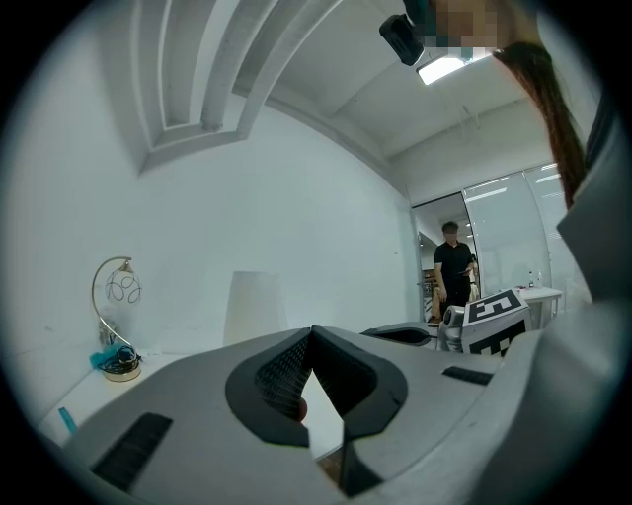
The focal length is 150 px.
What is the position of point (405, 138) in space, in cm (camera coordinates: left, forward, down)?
(-147.9, 186.8, -188.6)

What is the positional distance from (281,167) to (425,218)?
279.8 centimetres

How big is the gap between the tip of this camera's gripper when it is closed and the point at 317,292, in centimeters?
83.4

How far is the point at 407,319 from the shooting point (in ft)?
5.532

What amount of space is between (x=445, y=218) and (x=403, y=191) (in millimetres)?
1141

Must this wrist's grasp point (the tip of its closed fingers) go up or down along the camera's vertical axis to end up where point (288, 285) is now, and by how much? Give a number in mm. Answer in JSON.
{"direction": "down", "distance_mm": 130}

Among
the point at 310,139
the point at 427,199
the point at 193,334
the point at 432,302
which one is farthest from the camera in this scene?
the point at 432,302

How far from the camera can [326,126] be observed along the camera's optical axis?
1.421 meters

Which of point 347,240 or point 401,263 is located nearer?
point 347,240

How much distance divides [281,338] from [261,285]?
22.2 cm

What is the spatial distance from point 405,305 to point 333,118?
2.631m

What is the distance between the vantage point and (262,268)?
0.741 m

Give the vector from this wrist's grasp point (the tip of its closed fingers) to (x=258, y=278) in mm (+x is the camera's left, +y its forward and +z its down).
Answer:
(123, 178, -1)

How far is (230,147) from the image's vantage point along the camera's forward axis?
2.312 feet

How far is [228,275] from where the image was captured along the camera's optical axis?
2.096ft

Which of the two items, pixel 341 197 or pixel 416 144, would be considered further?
pixel 416 144

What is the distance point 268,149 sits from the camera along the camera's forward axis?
2.796 feet

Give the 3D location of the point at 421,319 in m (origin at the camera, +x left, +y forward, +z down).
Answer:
(-1.735, 2.025, 1.089)

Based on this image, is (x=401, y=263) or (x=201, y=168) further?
(x=401, y=263)

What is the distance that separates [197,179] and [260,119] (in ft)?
2.225

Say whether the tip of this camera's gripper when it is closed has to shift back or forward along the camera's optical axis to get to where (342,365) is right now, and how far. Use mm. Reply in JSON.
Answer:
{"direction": "back", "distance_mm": 40}

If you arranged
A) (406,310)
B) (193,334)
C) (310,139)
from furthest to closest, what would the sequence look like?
(406,310)
(310,139)
(193,334)

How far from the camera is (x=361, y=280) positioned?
120.1 cm

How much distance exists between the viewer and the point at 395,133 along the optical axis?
188.9 cm

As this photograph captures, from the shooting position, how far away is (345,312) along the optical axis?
103.7 cm

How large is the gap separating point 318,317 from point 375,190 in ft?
4.992

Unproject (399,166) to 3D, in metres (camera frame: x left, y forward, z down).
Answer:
(-1.524, 2.267, -1.578)
